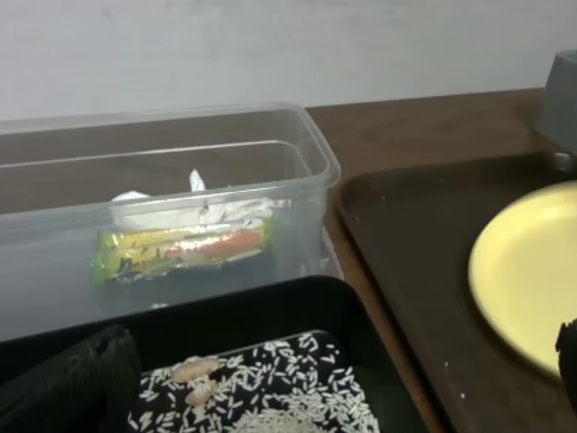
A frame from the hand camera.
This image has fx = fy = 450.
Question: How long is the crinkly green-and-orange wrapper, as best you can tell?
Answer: 9.6 centimetres

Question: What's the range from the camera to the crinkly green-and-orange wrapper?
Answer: 25.9 centimetres

